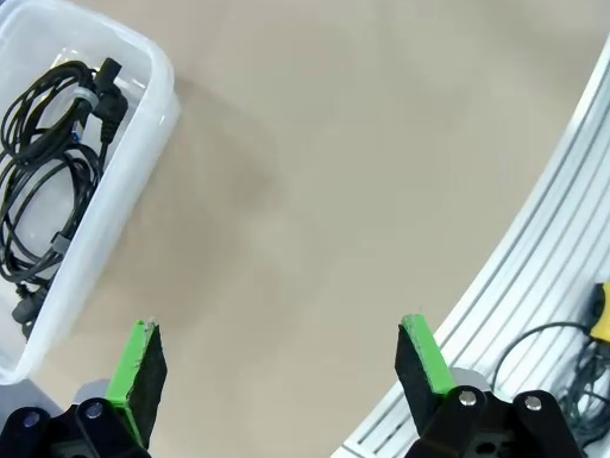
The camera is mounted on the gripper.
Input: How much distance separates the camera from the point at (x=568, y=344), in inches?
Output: 21.7 in.
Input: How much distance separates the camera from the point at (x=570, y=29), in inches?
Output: 15.7 in.
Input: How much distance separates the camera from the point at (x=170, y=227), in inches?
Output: 16.1 in.
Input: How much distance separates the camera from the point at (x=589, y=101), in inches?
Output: 21.4 in.
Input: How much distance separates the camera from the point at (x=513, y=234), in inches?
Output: 21.6 in.
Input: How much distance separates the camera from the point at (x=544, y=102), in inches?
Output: 15.8 in.
